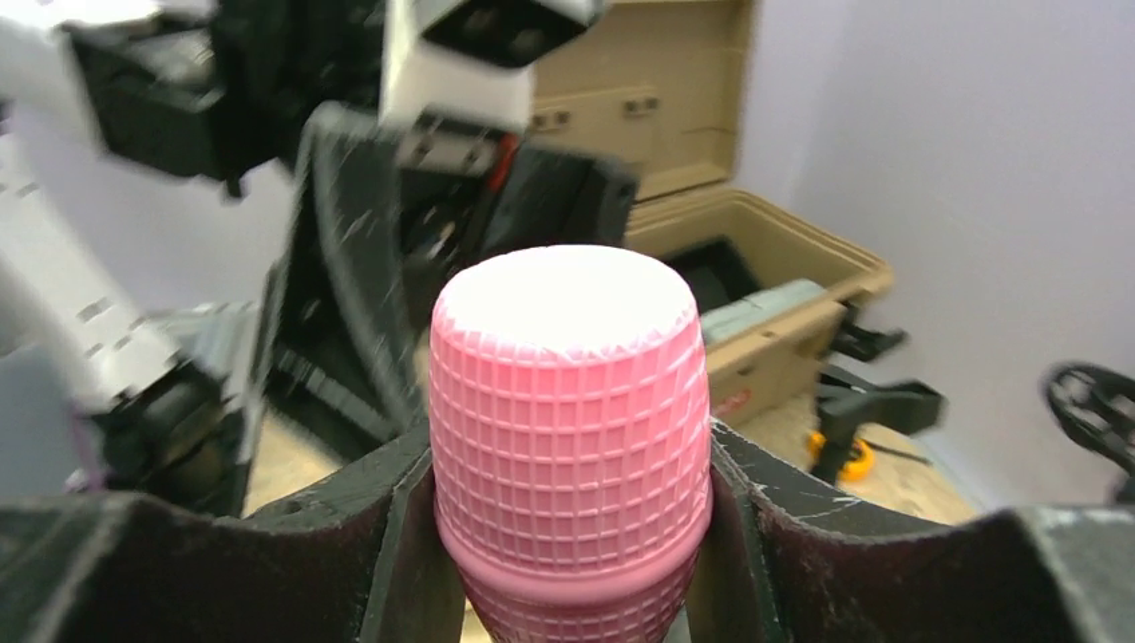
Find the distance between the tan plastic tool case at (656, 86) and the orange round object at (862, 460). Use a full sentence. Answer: The segment joining the tan plastic tool case at (656, 86) and the orange round object at (862, 460) has a length of 46.6 centimeters.
